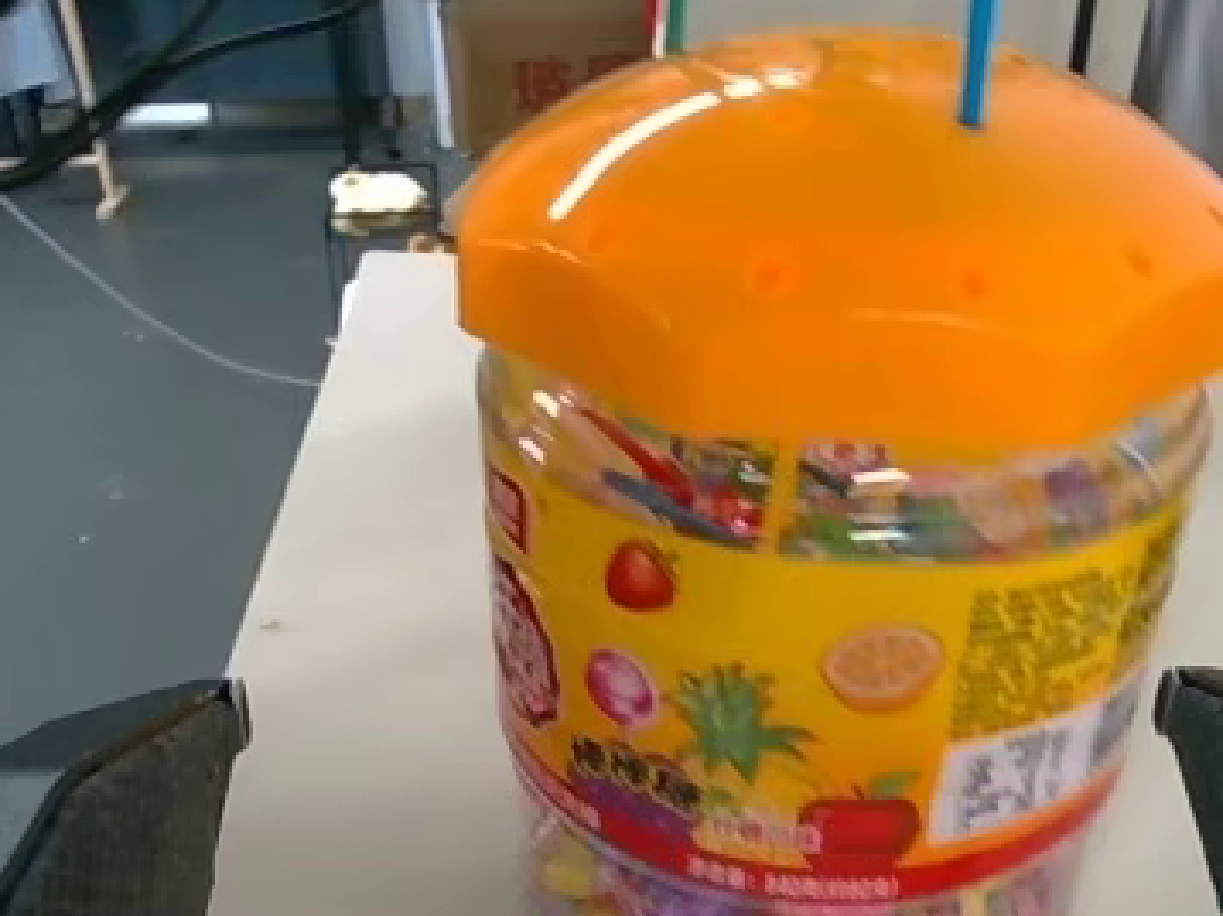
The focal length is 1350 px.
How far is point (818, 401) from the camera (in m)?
0.19
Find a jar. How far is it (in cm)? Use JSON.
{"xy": [848, 411], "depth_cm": 18.8}
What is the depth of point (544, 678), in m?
0.24
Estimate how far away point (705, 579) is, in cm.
20.8
